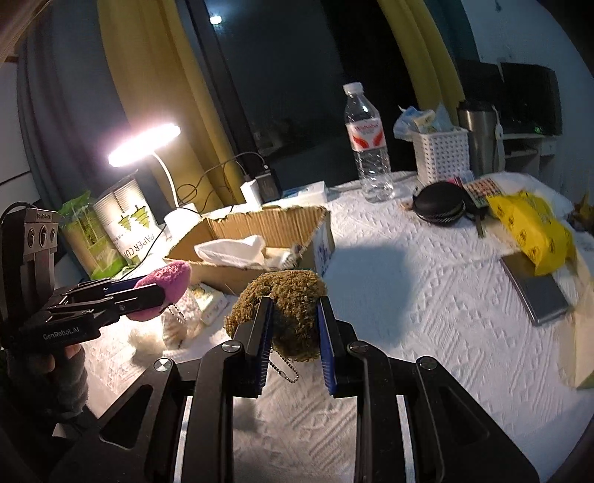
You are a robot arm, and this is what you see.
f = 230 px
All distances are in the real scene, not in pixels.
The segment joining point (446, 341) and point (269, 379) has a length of 17.0 cm.
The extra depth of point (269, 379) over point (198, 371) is 12.9 cm.
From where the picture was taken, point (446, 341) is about 15.9 cm away.
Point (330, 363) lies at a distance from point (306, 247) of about 16.9 cm.
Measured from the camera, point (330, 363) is 7.4 cm away.
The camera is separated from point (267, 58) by 66.8 cm.
